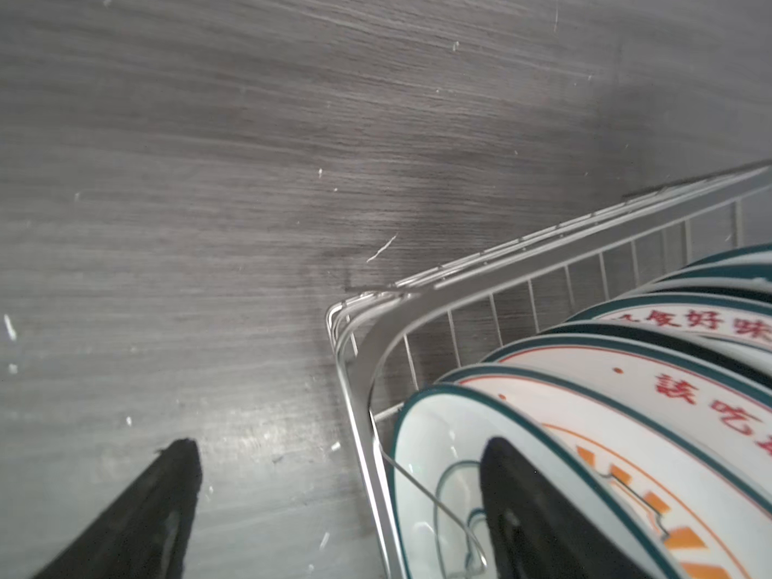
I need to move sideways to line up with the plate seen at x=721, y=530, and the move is 11.9cm right.
